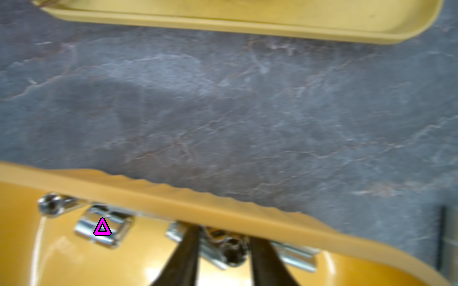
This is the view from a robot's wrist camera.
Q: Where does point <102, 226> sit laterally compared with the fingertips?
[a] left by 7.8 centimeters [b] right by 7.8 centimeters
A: a
